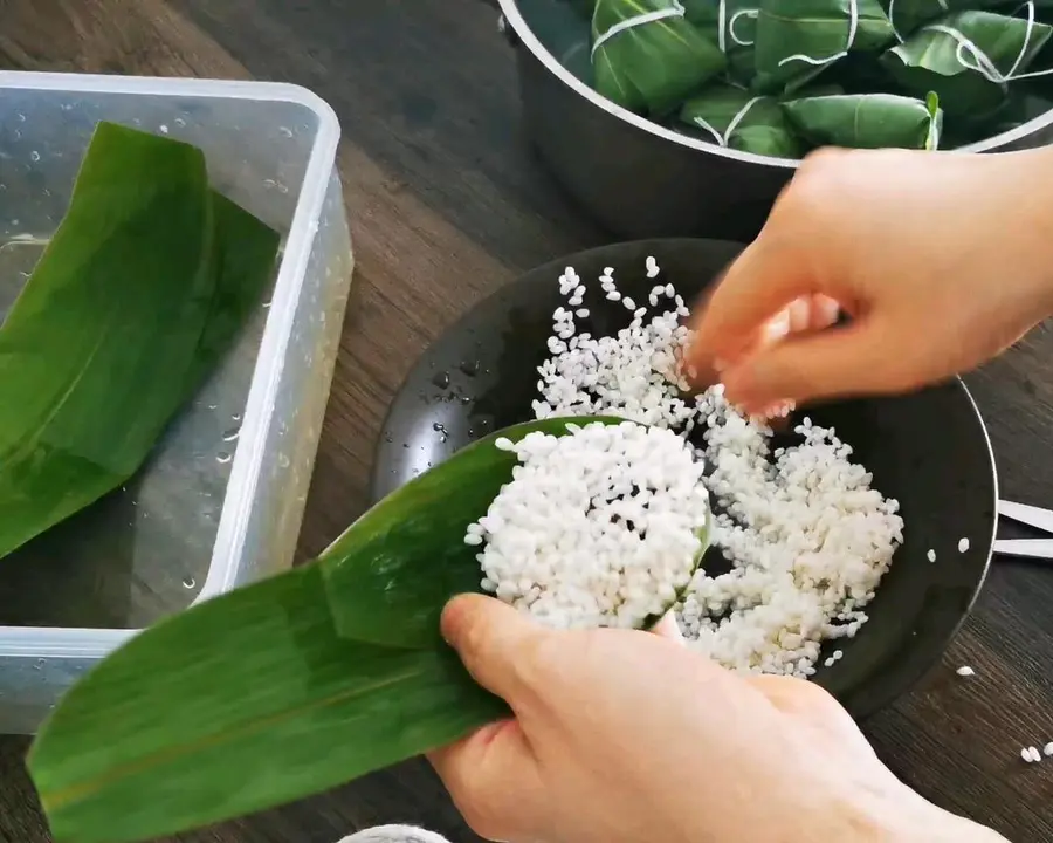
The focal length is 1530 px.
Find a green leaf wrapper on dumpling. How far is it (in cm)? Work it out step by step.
Position in the image: (867, 121)
Endpoints: (787, 116), (942, 124)
Size in the image = √((942 - 787)² + (124 - 116)²) = 155 px
Physical size ≈ 7.0 cm
Depth = focal length × physical size / size in the image = 1530 × 7.0 / 155 = 69.1 cm
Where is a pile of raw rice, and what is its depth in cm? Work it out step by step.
Position in the image: (754, 489)
Endpoints: (550, 353), (855, 630)
Size in the image = √((855 - 550)² + (630 - 353)²) = 412 px
Physical size ≈ 18.0 cm
Depth = focal length × physical size / size in the image = 1530 × 18.0 / 412 = 66.8 cm
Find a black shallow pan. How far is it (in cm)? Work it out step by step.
Position in the image: (878, 432)
Endpoints: (452, 329), (985, 559)
Size in the image = √((985 - 452)² + (559 - 329)²) = 581 px
Physical size ≈ 24.9 cm
Depth = focal length × physical size / size in the image = 1530 × 24.9 / 581 = 65.6 cm
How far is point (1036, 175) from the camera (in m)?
0.56
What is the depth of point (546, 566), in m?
0.57
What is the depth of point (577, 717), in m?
0.50
